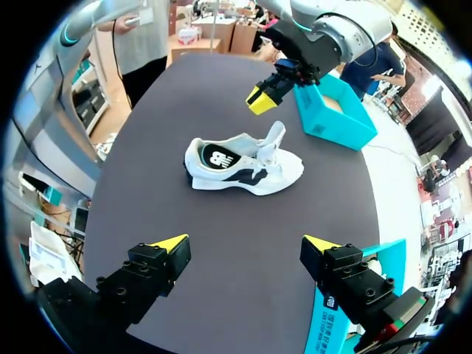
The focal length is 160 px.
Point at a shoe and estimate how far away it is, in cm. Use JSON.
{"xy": [243, 161], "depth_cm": 28.7}
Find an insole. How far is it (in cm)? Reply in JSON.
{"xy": [217, 158], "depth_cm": 31.7}
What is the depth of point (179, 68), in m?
0.569
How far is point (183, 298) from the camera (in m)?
0.249
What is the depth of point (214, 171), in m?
0.297
